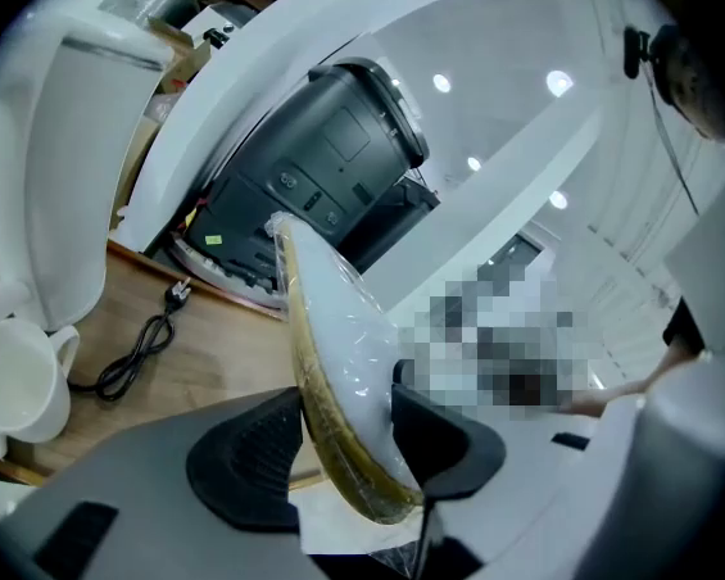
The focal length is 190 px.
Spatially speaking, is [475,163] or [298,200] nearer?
[298,200]

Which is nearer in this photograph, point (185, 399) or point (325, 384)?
point (325, 384)

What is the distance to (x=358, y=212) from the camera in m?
0.805

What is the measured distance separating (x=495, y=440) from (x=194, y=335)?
0.319 meters

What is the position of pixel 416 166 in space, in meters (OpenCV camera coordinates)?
(0.249, -0.559, 0.785)

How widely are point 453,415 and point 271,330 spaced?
34.3 centimetres

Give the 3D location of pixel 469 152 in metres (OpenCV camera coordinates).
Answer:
(3.081, -3.932, 4.545)

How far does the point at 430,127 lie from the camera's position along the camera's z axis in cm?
427.8

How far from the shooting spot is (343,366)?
0.327ft

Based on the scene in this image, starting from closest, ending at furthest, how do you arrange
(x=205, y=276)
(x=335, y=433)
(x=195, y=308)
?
(x=335, y=433) → (x=195, y=308) → (x=205, y=276)

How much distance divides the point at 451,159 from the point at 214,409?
6.818 metres

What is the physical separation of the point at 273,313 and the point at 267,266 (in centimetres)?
48.5

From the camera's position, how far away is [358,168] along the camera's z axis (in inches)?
26.26

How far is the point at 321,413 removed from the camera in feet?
0.275

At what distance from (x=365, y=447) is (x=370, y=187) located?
835mm

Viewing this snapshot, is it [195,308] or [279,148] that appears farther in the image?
[279,148]

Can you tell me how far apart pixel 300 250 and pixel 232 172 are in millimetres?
680

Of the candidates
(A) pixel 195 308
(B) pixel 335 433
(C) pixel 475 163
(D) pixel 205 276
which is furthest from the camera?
(C) pixel 475 163

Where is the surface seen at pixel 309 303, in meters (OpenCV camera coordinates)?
(-0.030, 0.008, 0.107)

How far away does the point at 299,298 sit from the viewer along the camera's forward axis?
0.107 metres

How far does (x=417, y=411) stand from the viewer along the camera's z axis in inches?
2.82

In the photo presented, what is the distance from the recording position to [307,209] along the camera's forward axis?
686mm

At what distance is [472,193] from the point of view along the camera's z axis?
0.698 metres
